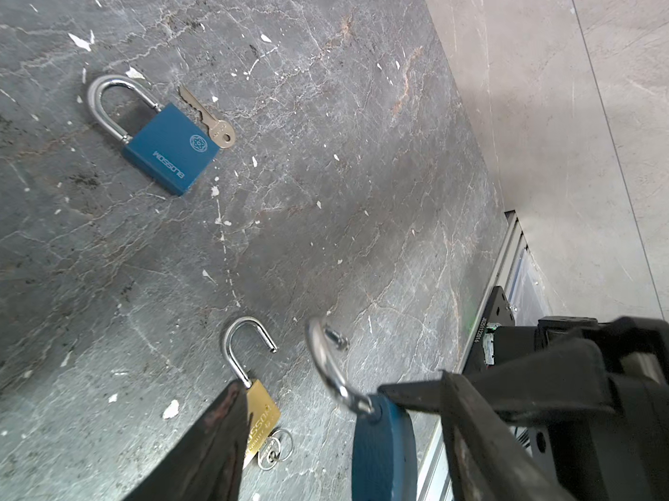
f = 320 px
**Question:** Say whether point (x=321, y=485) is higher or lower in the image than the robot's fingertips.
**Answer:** Point (x=321, y=485) is lower in the image.

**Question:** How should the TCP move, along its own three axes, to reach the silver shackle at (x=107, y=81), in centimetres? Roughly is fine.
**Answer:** Go 12 cm left, 7 cm up and 11 cm forward.

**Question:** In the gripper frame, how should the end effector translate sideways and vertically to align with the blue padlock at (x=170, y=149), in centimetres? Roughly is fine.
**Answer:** To line the gripper up with the blue padlock at (x=170, y=149) in its own frame, it should move 9 cm left and 4 cm up.

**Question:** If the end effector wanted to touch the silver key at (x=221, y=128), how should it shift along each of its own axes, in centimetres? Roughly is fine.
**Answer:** Using the gripper's own axes, the move from the fingertips to the silver key at (x=221, y=128) is 8 cm left, 4 cm up and 15 cm forward.

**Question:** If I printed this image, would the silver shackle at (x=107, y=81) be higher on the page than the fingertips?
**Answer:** Yes.

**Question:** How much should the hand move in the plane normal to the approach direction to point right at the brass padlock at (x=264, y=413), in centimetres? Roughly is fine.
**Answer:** The alignment correction needed for the brass padlock at (x=264, y=413) in the gripper's own frame is 5 cm left and 9 cm down.

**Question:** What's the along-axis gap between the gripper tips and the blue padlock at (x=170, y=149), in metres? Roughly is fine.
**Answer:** Around 0.11 m to go.

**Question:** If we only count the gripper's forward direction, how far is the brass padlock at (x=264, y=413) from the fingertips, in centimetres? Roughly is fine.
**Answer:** Close to 6 cm.

